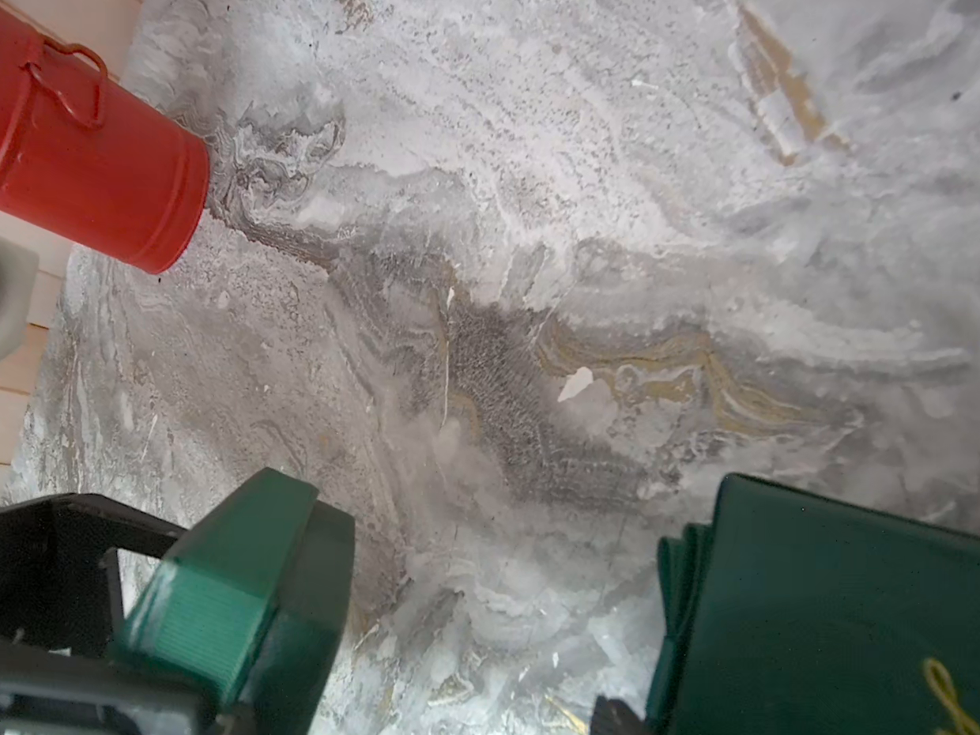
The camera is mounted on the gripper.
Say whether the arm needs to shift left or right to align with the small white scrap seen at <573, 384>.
The answer is right.
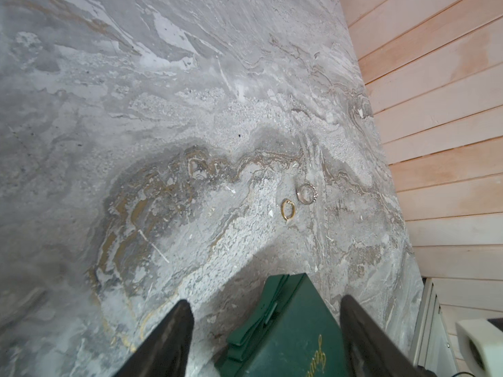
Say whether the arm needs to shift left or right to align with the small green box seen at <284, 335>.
The answer is right.
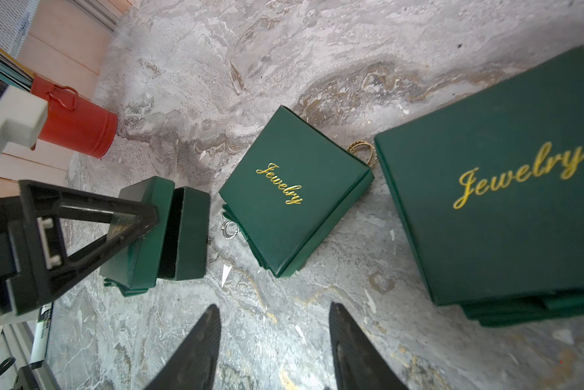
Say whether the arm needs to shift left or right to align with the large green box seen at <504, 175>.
The answer is right.
